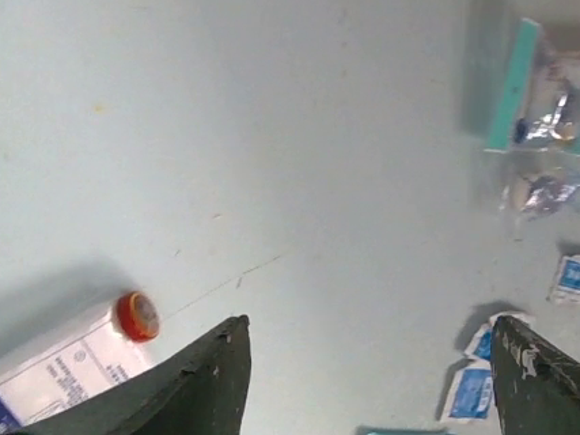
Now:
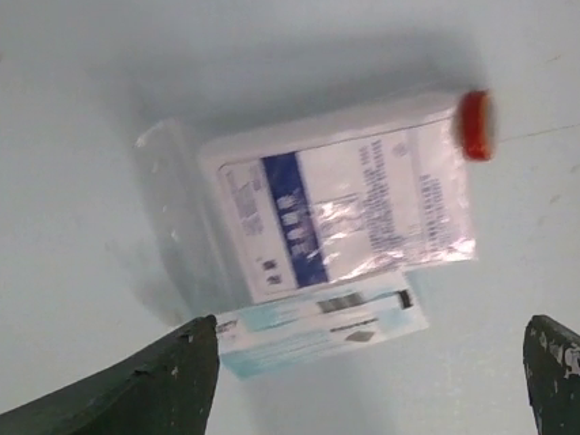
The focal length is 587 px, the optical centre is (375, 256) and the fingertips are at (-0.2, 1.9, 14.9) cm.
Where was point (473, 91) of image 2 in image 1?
[124, 295]
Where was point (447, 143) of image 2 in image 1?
[117, 337]
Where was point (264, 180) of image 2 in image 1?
out of view
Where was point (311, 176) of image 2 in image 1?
[13, 402]
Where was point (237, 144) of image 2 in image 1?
out of view
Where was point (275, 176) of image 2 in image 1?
out of view
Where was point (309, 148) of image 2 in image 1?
[3, 383]
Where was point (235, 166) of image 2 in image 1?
out of view
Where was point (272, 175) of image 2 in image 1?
out of view
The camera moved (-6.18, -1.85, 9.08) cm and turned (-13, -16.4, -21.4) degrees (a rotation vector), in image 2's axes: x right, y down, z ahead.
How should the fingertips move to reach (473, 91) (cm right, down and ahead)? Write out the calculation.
Match in image 1: (124, 295)
Lens distortion: small
With the camera's turn undone = (124, 295) rotated by (13, 16.4, 21.4) degrees = (326, 105)
Disparity in x = 326 - 473 = -147 px
Pixels from centre = 326 - 375 = -49 px
Depth = (focal length × move right - pixels from centre × move ahead) / disparity = (587 × (-6.18) - (-49) × 9.08) / (-147) = (-3627.66 - (-444.92)) / (-147) = -3182.74 / (-147) = 21.7 cm
Right of the camera = (x - centre x) × depth / focal length = (473 - 375) × 21.7 / 587 = 3.6 cm
Down from the camera = (y - centre y) × depth / focal length = (91 - 256) × 21.7 / 587 = -6.1 cm
From the fingertips = (right, down, depth) - fingertips = (3.6, -6.1, 21.7) - (-0.2, 1.9, 14.9) = (3.8, -8.0, 6.8) cm
Between the fingers? no
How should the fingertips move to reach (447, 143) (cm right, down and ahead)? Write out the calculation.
Match in image 1: (117, 337)
Lens distortion: small
With the camera's turn undone = (117, 337) rotated by (13, 16.4, 21.4) degrees = (308, 141)
Disparity in x = 308 - 447 = -139 px
Pixels from centre = 308 - 375 = -67 px
Depth = (focal length × move right - pixels from centre × move ahead) / disparity = (587 × (-6.18) - (-67) × 9.08) / (-139) = (-3627.66 - (-608.36)) / (-139) = -3019.3 / (-139) = 21.7 cm
Right of the camera = (x - centre x) × depth / focal length = (447 - 375) × 21.7 / 587 = 2.7 cm
Down from the camera = (y - centre y) × depth / focal length = (143 - 256) × 21.7 / 587 = -4.2 cm
From the fingertips = (right, down, depth) - fingertips = (2.7, -4.2, 21.7) - (-0.2, 1.9, 14.9) = (2.9, -6.1, 6.8) cm
Between the fingers? no
